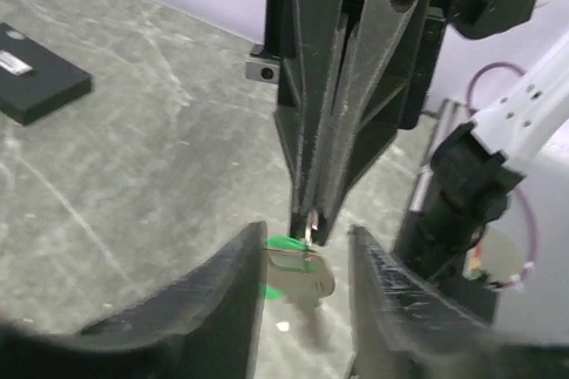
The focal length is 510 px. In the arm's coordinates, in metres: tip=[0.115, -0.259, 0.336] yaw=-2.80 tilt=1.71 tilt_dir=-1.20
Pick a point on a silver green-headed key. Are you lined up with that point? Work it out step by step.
Silver green-headed key: pixel (300, 276)
Spot straight below the gripper: (294, 271)
Error right in the image ≈ 0.003 m
Error up in the image ≈ 0.000 m
Image right, in the arm's axes = (cos(yaw), sin(yaw)) = (cos(-2.80), sin(-2.80)) = (-0.942, -0.335)
Image up, in the arm's axes = (-sin(yaw), cos(yaw)) = (0.335, -0.942)
Move = error right × image right + error up × image up = 0.003 × (-0.942, -0.335) + 0.000 × (0.335, -0.942) = (-0.003, -0.001) m
Goal = tip + move = (0.115, -0.259) + (-0.003, -0.001) = (0.112, -0.260) m
Length of the move = √((-0.003)² + (-0.001)²) = 0.003 m
Lined up (within 0.02 m)? 0.003 < 0.02, so yes
